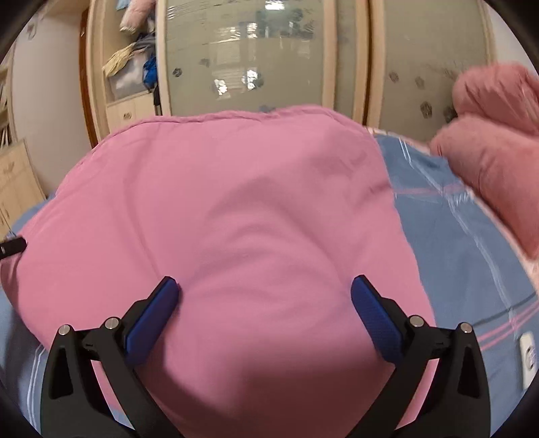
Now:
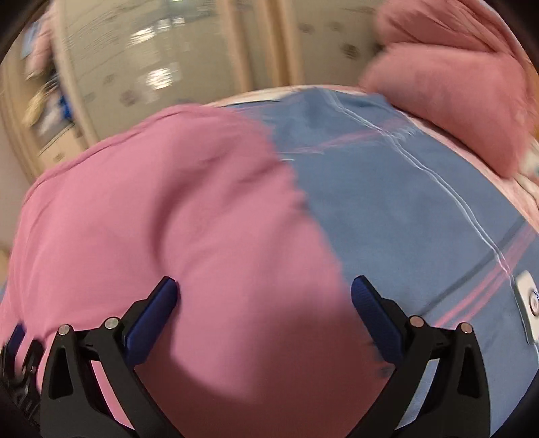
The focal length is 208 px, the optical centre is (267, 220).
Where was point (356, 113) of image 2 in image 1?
[423, 170]
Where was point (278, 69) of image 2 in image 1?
[360, 107]
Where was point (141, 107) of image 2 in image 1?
[226, 101]
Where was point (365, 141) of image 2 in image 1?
[428, 197]
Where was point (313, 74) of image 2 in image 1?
[389, 122]
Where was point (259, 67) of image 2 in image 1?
[344, 101]
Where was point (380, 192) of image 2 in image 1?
[435, 240]
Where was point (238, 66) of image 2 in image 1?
[326, 94]
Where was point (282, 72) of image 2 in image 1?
[362, 111]
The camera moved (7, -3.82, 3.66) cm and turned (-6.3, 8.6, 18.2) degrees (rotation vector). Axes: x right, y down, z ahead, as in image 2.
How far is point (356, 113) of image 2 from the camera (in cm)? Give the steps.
In image 1: (423, 170)
Lens distortion: too large to triangulate
Estimated depth ~ 45.8 cm
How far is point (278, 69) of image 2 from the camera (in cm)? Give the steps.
In image 1: (360, 107)
Lens distortion: too large to triangulate
Estimated depth ~ 74.3 cm
